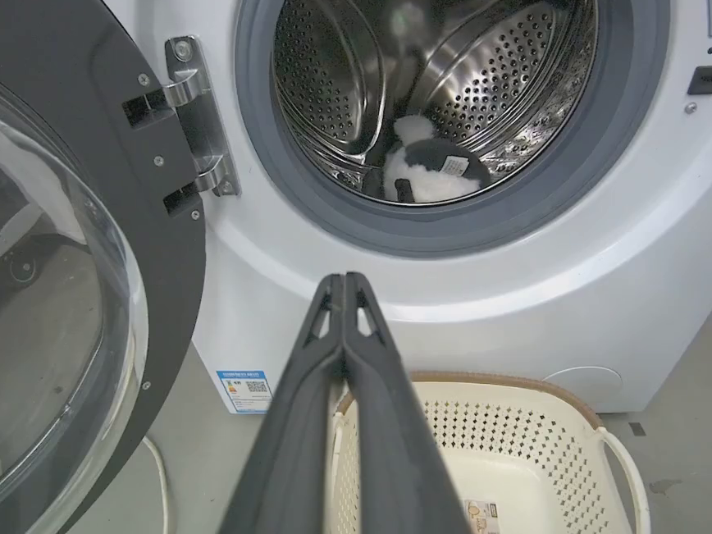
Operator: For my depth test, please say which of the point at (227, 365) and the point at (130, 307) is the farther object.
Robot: point at (227, 365)
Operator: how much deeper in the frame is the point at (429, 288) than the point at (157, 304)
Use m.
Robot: 0.123
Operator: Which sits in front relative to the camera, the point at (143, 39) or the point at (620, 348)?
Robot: point at (143, 39)
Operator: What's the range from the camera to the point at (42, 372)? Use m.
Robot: 0.295
